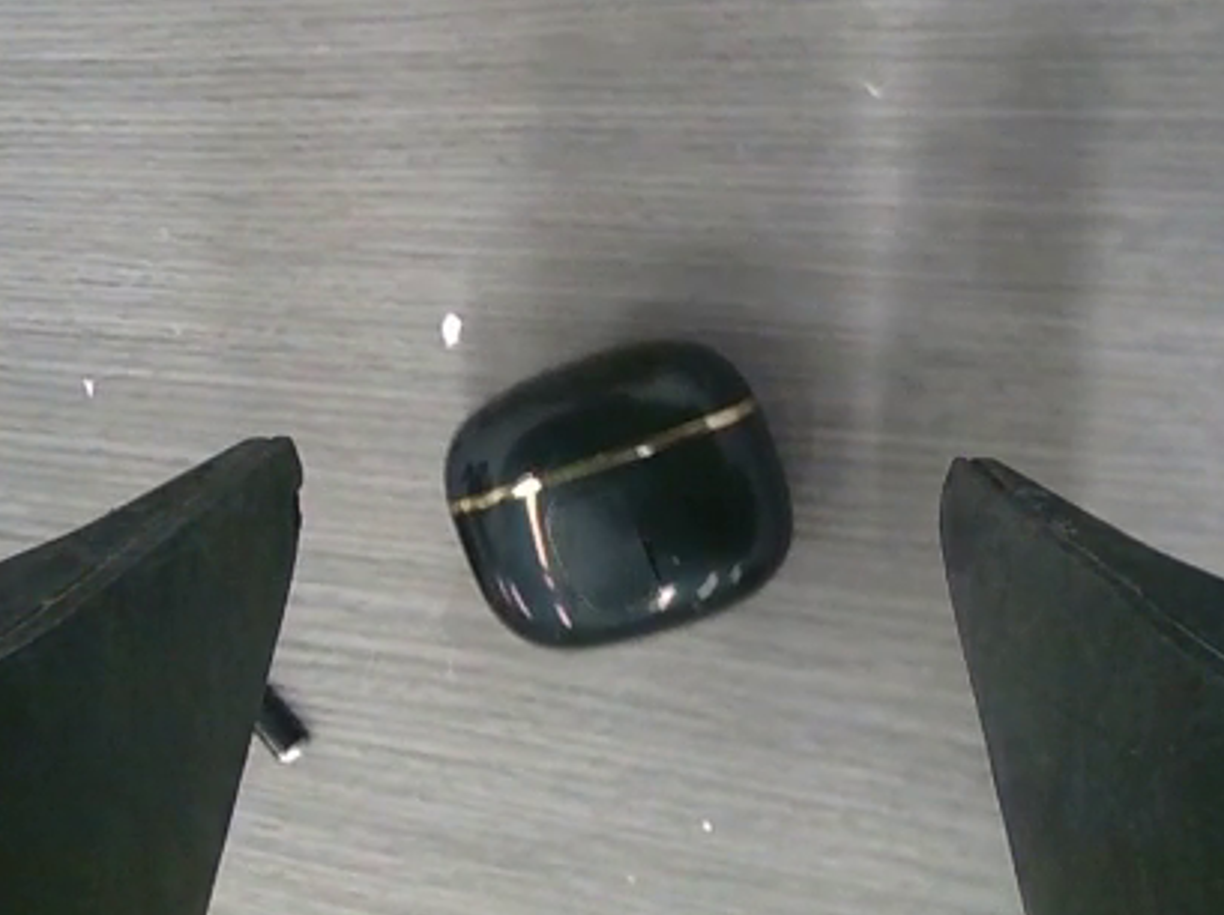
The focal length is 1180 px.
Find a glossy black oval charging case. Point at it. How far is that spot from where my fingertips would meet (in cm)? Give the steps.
Where the fingertips would meet: pixel (613, 490), depth ≈ 14.9 cm
Glossy black oval charging case: pixel (620, 500), depth ≈ 17.3 cm
Forward = object depth - fingertip depth = 17.3 - 14.9 = 2.4 cm
Right of the fingertips ≈ 0.1 cm
Down from the fingertips ≈ 0.5 cm
Straight-line distance = √(forward² + right² + down²) = √(2.4² + 0.1² + 0.5²) = 2.5 cm
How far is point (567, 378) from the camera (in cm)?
18.1
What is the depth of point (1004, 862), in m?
0.19
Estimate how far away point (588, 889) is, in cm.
21.0
